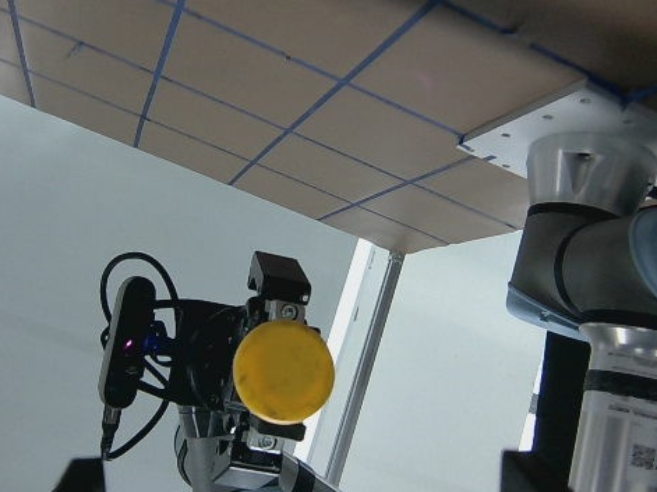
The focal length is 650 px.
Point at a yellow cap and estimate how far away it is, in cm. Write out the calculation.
Location: (283, 368)
Edges: (283, 321), (283, 424)
Apparent size = 424 - 321 = 103 px
True size ≈ 4.5 cm
Depth = focal length * true size / apparent size = 650 * 4.5 / 103 = 28.4 cm
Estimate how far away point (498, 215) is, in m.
1.173
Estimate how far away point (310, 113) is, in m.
1.021
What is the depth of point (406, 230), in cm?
144.7
